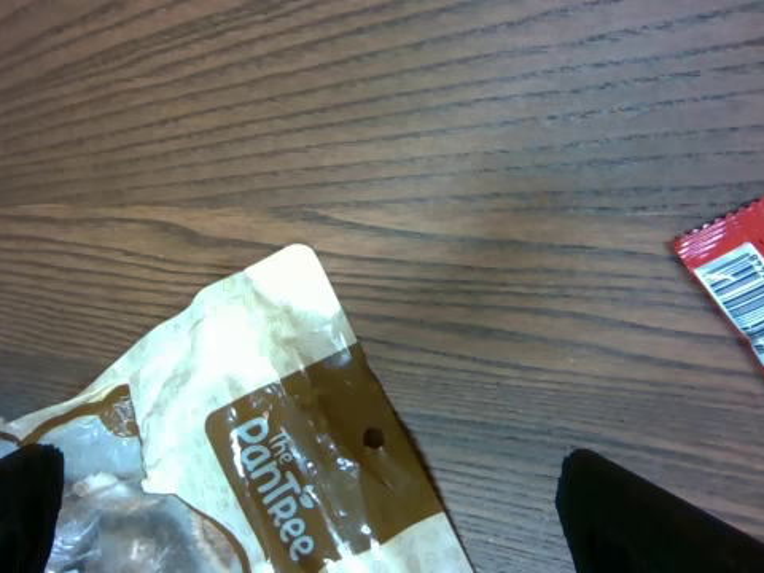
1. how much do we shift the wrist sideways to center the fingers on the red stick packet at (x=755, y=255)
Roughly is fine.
Right 13cm.
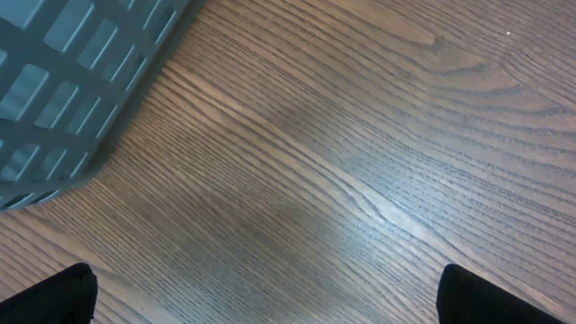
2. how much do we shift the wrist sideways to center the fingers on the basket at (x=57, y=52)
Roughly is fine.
Left 9cm.
